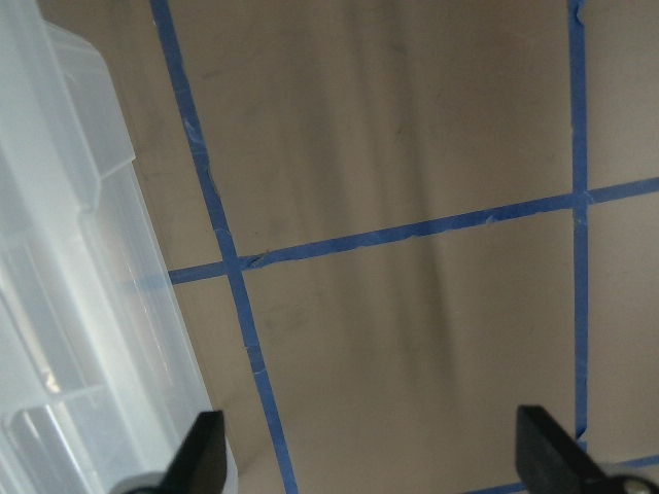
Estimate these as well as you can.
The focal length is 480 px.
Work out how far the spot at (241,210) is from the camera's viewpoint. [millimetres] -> Roughly 311 millimetres
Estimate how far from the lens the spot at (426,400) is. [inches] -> Roughly 14.5 inches
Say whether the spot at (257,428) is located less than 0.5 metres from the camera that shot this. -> Yes
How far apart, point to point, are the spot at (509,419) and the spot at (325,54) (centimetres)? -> Roughly 30.4 centimetres
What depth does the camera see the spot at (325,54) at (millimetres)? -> Roughly 283 millimetres
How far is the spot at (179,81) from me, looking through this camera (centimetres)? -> Roughly 28.3 centimetres
